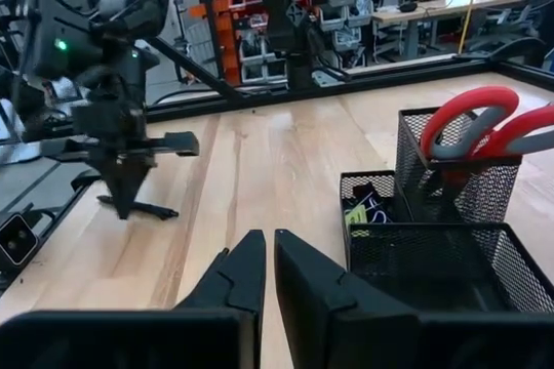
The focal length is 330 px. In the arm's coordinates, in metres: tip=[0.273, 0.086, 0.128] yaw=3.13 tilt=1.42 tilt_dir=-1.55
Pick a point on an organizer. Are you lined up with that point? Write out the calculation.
Organizer: at (480, 203)
Spot straight below the gripper: below the image
Gap right in the image ≈ 0.144 m
Gap up in the image ≈ 0.102 m
Image right, in the arm's axes = (cos(yaw), sin(yaw)) = (cos(3.13), sin(3.13)) = (-1.000, 0.012)
Image up, in the arm's axes = (-sin(yaw), cos(yaw)) = (-0.012, -1.000)
Move = gap right × image right + gap up × image up = 0.144 × (-1.000, 0.012) + 0.102 × (-0.012, -1.000) = (-0.145, -0.100) m
Target = tip + move = (0.273, 0.086) + (-0.145, -0.100) = (0.128, -0.014) m
Distance to move = √((-0.145)² + (-0.100)²) = 0.176 m
Lined up (within 0.02 m)? 0.176 ≥ 0.02, so no
